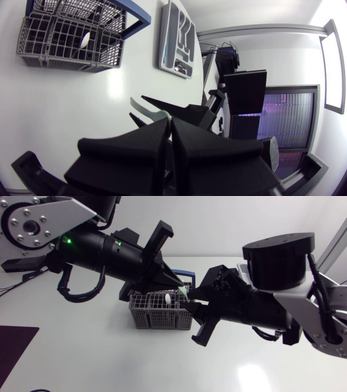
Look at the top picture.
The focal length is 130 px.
Prompt: please estimate depth for pixel (187, 94)
Use m. Leave out the unit.
Response: 0.76

Prompt: Determine whether pixel (216, 77) or pixel (269, 61) is closer to the camera.
Response: pixel (216, 77)

Prompt: What is the distance between the camera and pixel (257, 131), in m? Leave out the unit.
Response: 1.46

Prompt: More than 0.08 m between the camera and pixel (80, 53)?
Response: yep

Prompt: Distance from camera to pixel (275, 51): does it exceed 0.83 m?
Response: yep

